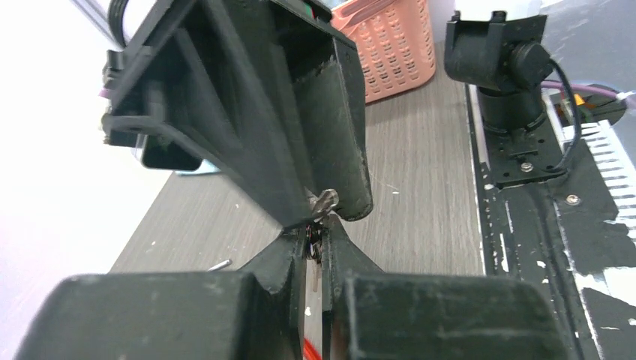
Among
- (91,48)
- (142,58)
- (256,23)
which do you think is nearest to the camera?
(256,23)

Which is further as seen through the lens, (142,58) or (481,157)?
(481,157)

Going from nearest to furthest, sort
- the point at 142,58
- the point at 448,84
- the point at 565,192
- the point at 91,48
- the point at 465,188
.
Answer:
the point at 142,58 → the point at 565,192 → the point at 465,188 → the point at 448,84 → the point at 91,48

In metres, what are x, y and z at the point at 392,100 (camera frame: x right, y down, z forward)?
(0.130, -0.142, 0.562)

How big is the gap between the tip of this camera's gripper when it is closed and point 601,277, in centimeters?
26.4

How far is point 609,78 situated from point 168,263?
2.278 feet

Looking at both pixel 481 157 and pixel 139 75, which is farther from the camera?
pixel 481 157

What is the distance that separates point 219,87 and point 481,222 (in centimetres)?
31.7

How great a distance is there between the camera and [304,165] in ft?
0.35

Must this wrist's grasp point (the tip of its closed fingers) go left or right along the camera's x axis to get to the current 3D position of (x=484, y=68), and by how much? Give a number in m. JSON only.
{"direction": "right", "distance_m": 0.164}

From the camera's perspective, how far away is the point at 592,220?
289 millimetres

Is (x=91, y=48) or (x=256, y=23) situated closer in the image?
(x=256, y=23)

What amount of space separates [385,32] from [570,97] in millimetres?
251

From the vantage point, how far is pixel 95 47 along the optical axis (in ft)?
2.47

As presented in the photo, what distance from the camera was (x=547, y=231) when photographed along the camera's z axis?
0.30 m

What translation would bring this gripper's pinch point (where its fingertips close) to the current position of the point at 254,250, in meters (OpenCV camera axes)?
(-0.093, 0.084, 0.338)

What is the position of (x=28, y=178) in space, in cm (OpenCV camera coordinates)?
(-54.7, -0.8, 60.6)

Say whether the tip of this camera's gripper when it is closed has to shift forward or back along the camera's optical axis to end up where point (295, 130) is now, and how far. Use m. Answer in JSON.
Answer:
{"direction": "back", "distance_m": 0.044}

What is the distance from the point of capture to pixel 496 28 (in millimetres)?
290

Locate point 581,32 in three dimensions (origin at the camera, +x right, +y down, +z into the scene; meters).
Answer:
(0.363, -0.206, 0.441)

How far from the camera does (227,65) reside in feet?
0.37

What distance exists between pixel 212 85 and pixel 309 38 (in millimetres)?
47

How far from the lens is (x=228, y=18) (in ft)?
0.32

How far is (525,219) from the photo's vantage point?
322 mm

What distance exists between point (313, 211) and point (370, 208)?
0.090ft

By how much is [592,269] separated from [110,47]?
3.231 feet

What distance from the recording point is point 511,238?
1.039ft
